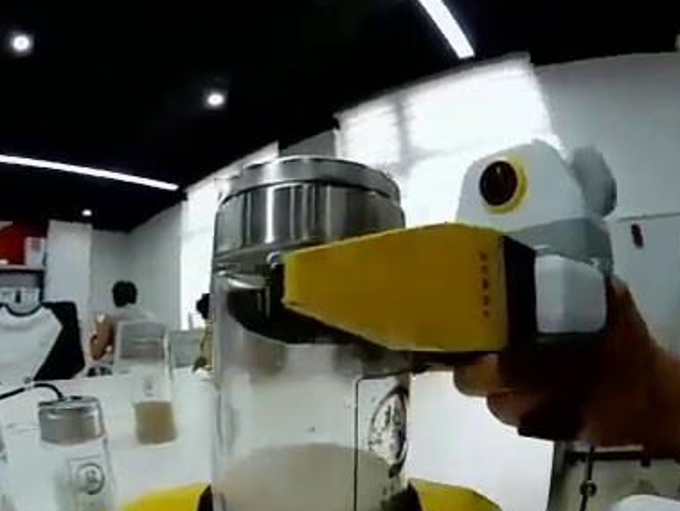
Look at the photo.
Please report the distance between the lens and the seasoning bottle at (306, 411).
The seasoning bottle at (306, 411) appears at a camera distance of 7.3 cm.
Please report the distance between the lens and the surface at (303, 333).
The surface at (303, 333) appears at a camera distance of 7.5 cm.
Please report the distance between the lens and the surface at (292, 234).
The surface at (292, 234) appears at a camera distance of 7.8 cm.
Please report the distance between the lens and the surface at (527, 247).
The surface at (527, 247) appears at a camera distance of 8.7 cm.
